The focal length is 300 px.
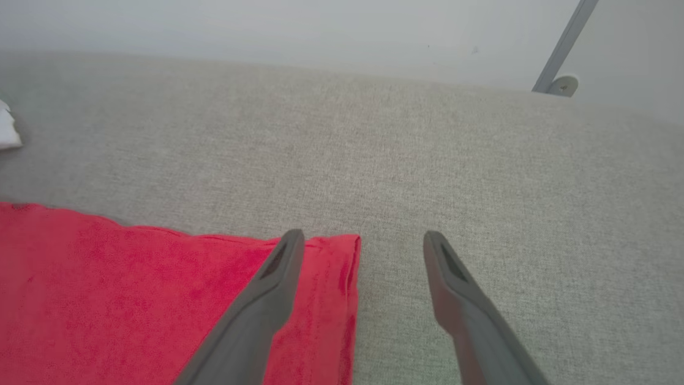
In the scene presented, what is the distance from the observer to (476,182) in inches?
8.28

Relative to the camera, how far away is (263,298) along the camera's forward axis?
7.8 cm

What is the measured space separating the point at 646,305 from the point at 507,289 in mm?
86

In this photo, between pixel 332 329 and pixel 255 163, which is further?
pixel 255 163

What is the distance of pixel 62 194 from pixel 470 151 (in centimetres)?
29.2

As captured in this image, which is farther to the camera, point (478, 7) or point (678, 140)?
point (478, 7)

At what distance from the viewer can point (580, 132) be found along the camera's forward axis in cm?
25.1

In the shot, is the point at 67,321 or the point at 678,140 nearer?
the point at 67,321

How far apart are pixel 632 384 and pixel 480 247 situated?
9.8 cm

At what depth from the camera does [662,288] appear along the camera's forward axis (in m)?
0.169

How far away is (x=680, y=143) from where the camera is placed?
0.251 m

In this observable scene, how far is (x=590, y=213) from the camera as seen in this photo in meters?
0.198

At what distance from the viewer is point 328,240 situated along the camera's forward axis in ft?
0.589

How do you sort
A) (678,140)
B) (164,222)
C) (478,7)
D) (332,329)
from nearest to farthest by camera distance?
(332,329), (164,222), (678,140), (478,7)

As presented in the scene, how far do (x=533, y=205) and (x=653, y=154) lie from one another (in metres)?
0.150

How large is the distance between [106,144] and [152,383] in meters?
0.180

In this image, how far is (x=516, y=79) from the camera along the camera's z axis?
423mm

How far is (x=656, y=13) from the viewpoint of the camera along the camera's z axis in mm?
391

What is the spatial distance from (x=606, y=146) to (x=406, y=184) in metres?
0.188

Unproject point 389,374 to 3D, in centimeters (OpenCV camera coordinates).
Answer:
(2.3, 8.8, 14.6)

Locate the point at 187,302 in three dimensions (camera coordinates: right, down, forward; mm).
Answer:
(-80, 57, 162)

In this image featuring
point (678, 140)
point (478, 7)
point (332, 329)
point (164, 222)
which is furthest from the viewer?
point (478, 7)

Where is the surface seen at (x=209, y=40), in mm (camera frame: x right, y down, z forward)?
(-192, -220, 441)
